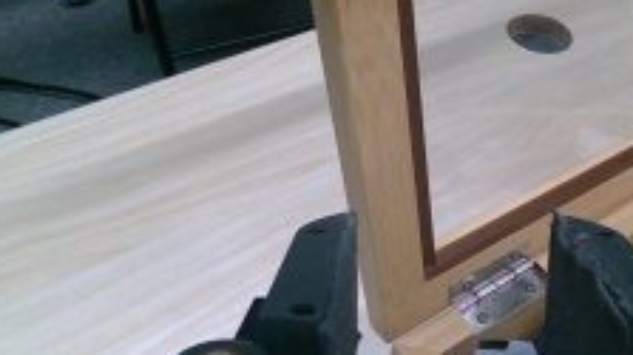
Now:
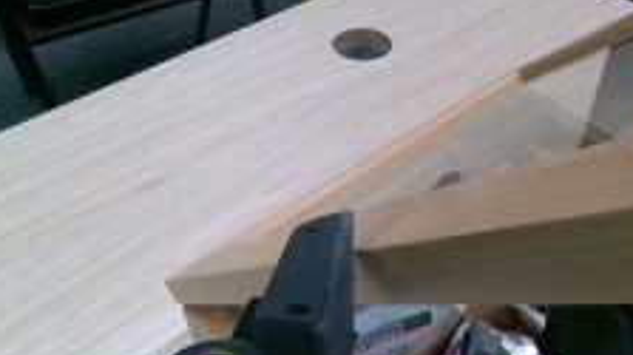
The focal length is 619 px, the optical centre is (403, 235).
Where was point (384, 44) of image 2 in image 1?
[562, 35]
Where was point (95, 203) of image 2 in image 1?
[252, 178]
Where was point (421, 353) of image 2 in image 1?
out of view
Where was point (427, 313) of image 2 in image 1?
out of view
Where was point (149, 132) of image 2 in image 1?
[309, 103]
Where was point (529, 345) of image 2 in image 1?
out of view
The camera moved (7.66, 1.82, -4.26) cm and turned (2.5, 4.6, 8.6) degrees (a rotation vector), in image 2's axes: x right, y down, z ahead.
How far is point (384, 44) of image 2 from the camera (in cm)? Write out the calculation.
In image 1: (562, 35)
Lens distortion: small
Without the rotation = (562, 35) rotated by (-2.5, -4.6, -8.6) degrees = (480, 50)
Parallax in x = 480 - 384 = 96 px
Pixels from centre = 480 - 403 = 77 px
Depth = (focal length * move right - pixels from centre * move ahead) / parallax = (619 * 7.66 - 77 * (-4.26)) / 96 = (4741.54 - (-328.02)) / 96 = 5069.56 / 96 = 52.8 cm
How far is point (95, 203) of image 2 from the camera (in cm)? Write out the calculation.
In image 1: (252, 178)
Lens distortion: small
Without the rotation = (252, 178) rotated by (-2.5, -4.6, -8.6) degrees = (194, 231)
Parallax in x = 194 - 95 = 99 px
Pixels from centre = 194 - 403 = -209 px
Depth = (focal length * move right - pixels from centre * move ahead) / parallax = (619 * 7.66 - (-209) * (-4.26)) / 99 = (4741.54 - 890.34) / 99 = 3851.2 / 99 = 38.9 cm
